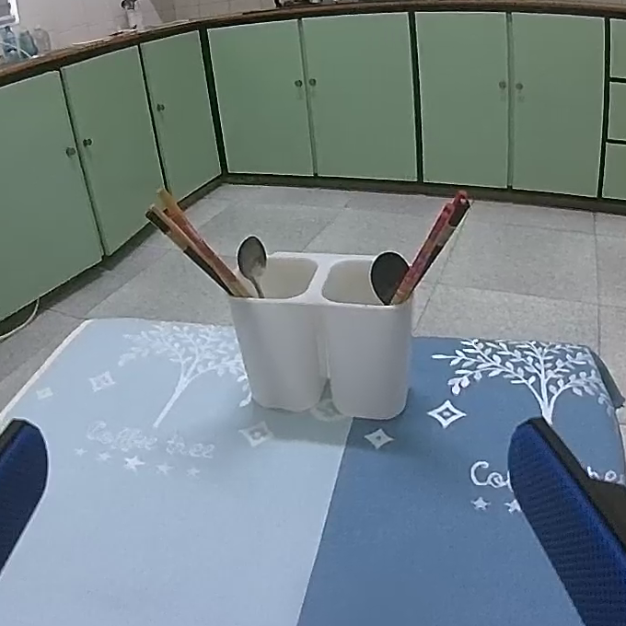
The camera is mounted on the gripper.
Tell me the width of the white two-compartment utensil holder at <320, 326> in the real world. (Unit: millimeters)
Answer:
~140 mm.
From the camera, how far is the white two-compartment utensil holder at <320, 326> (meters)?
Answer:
~0.437 m.
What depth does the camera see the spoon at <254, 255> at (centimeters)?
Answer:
~48.5 cm.
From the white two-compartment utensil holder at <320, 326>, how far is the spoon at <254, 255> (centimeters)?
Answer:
~9.1 cm.
